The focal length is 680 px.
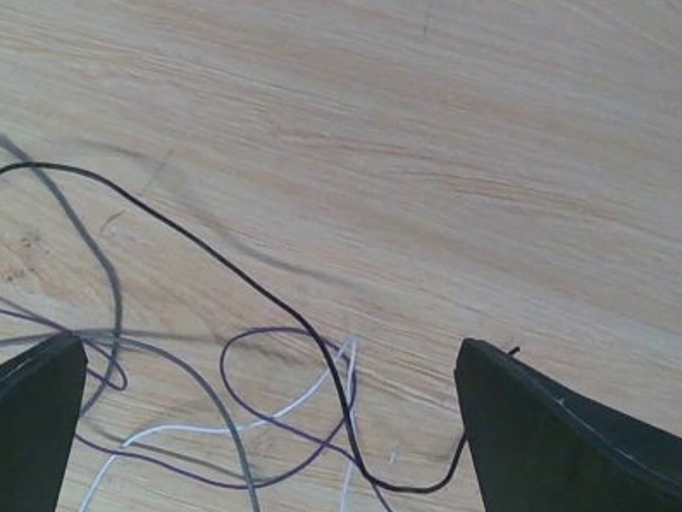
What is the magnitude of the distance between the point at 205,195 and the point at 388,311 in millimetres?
118

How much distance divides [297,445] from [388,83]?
21.5 cm

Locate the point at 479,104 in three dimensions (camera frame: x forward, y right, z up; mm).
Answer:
(417, 83, 91)

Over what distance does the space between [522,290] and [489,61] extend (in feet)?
0.469

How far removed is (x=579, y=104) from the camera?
1.415 ft

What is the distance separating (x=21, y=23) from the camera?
0.368 metres

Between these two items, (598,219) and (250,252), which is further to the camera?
(598,219)

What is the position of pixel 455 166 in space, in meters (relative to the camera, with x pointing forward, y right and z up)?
(0.404, 0.066, 0.052)

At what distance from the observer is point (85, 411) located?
1.077 feet

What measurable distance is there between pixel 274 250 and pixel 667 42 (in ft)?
0.971

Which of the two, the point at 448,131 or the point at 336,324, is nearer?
the point at 336,324

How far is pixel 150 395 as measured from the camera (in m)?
0.337

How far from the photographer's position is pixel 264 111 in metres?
0.386

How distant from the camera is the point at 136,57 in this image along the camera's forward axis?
37.8cm

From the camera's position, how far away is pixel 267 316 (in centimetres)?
35.9

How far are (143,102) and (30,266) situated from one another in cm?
10.9

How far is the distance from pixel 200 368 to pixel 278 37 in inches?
7.77

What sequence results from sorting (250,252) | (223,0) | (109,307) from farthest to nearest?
(223,0), (250,252), (109,307)

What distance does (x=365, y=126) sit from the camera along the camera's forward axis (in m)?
0.397

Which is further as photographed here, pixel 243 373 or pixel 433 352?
pixel 433 352

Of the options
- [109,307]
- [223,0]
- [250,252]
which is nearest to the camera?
[109,307]

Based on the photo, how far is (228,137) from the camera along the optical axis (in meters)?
0.378

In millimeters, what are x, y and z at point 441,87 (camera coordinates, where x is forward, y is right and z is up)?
(414, 60, 101)
